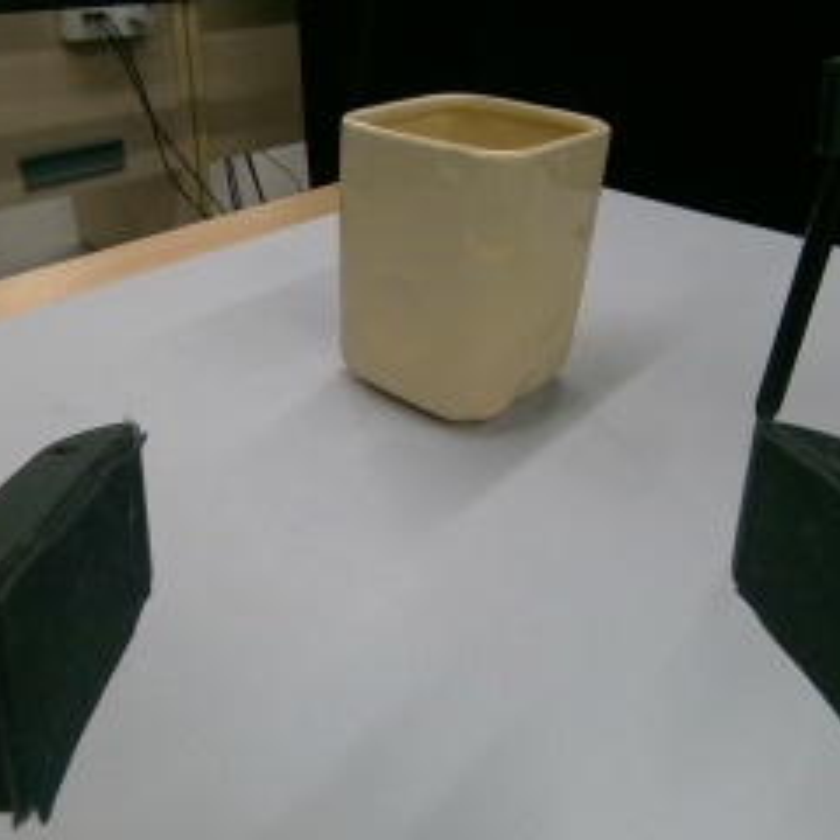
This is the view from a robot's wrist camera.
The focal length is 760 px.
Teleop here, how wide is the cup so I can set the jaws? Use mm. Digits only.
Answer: 95
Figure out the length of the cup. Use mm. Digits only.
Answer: 136
